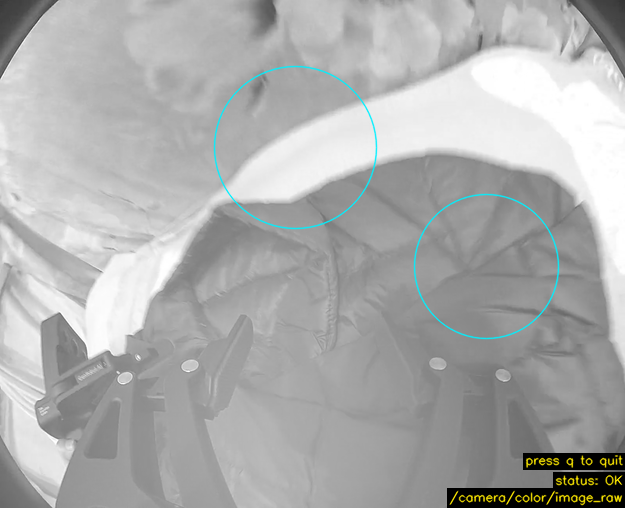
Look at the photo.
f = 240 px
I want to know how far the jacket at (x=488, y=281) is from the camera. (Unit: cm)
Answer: 8.8
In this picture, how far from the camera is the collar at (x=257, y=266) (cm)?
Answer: 20.5
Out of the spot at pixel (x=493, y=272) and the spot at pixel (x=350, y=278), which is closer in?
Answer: spot at pixel (x=493, y=272)
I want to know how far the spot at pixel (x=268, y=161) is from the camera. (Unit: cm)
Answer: 27.1
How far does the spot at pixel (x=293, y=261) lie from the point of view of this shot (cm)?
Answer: 18.0
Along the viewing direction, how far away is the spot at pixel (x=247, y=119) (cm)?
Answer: 24.3
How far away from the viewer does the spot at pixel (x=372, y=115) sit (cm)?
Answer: 21.7
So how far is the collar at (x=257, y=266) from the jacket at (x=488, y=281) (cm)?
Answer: 17.3
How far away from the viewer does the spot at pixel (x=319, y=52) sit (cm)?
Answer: 18.2
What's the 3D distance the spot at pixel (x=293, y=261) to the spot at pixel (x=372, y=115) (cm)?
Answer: 17.2
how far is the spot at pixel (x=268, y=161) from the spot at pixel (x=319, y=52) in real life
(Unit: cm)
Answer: 14.4
